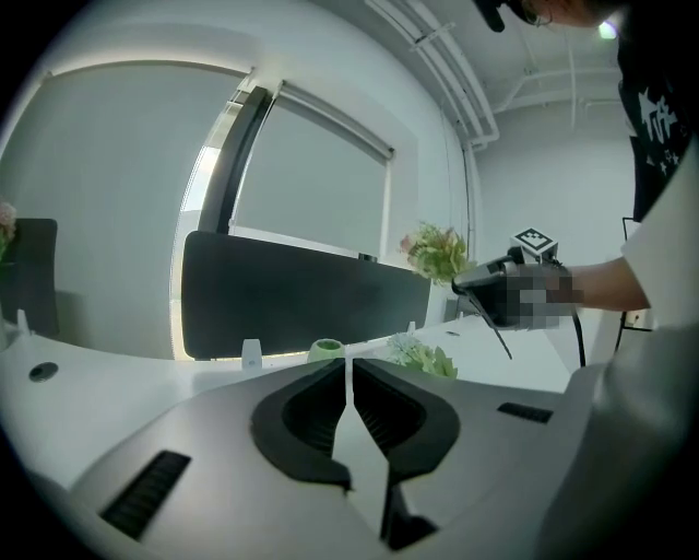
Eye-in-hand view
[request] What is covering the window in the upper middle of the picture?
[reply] It is a pale roller blind, pulled down.
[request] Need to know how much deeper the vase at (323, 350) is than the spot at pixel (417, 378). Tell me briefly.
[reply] Around 3.7 inches, I think.
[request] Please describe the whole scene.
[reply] A fisheye view from a gripper shows a white table in a bright room with pale walls, a covered window and white pipes near the ceiling. Dark panels stand along the back of the table, and artificial-looking flowers and a small green container are near the gripper. On the right, a person in a black and white top is holding a black device near one bunch of flowers.
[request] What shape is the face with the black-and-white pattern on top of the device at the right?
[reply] Square
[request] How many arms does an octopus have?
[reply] Eight
